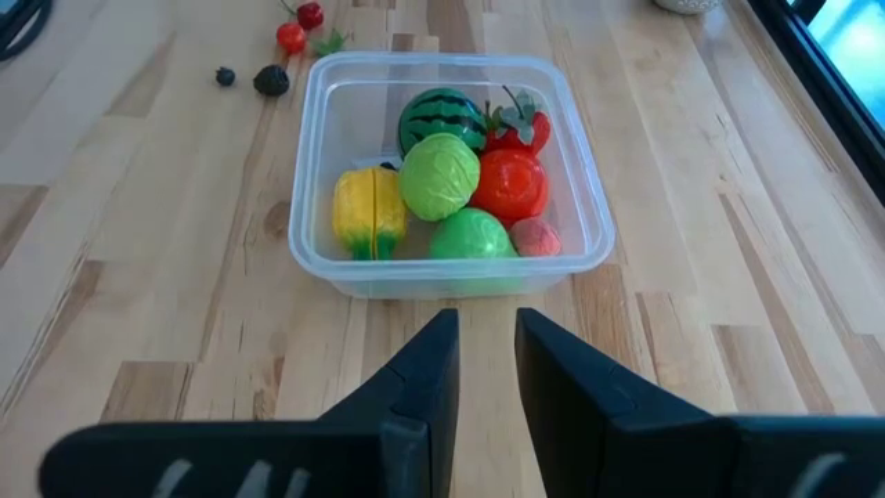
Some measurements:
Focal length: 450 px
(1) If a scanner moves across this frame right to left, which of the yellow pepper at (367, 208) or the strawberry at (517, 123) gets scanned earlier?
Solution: the strawberry
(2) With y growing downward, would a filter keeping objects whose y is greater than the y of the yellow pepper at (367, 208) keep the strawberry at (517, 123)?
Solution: no
